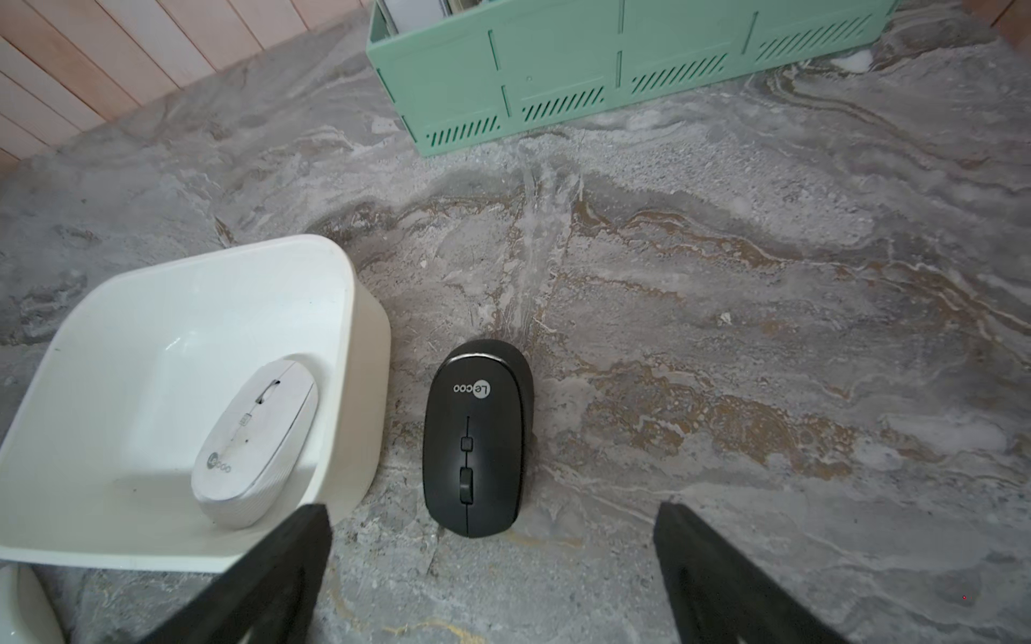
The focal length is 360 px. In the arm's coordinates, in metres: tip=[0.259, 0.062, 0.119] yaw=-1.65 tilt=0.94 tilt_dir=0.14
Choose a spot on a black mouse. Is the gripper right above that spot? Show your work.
Black mouse: at (481, 390)
Where the gripper would land: (557, 512)
Error right in the image ~ -0.033 m
Error up in the image ~ 0.056 m
Image right, in the arm's axes = (cos(yaw), sin(yaw)) = (cos(-1.65), sin(-1.65)) = (-0.079, -0.997)
Image up, in the arm's axes = (-sin(yaw), cos(yaw)) = (0.997, -0.079)
Move = error right * image right + error up * image up = -0.033 * (-0.079, -0.997) + 0.056 * (0.997, -0.079) = (0.058, 0.028) m
Target = tip + move = (0.259, 0.062) + (0.058, 0.028) = (0.317, 0.090) m
Distance to move = sqrt(0.058**2 + 0.028**2) = 0.064 m
Lined up (within 0.02 m)? 0.064 >= 0.02, so no
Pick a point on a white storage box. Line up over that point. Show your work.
White storage box: at (162, 343)
Where the gripper would land: (557, 512)
Error right in the image ~ -0.311 m
Error up in the image ~ 0.112 m
Image right, in the arm's axes = (cos(yaw), sin(yaw)) = (cos(-1.65), sin(-1.65)) = (-0.079, -0.997)
Image up, in the arm's axes = (-sin(yaw), cos(yaw)) = (0.997, -0.079)
Move = error right * image right + error up * image up = -0.311 * (-0.079, -0.997) + 0.112 * (0.997, -0.079) = (0.136, 0.301) m
Target = tip + move = (0.259, 0.062) + (0.136, 0.301) = (0.395, 0.363) m
Distance to move = sqrt(0.136**2 + 0.301**2) = 0.330 m
Already lined up (within 0.02 m)? 0.330 >= 0.02, so no
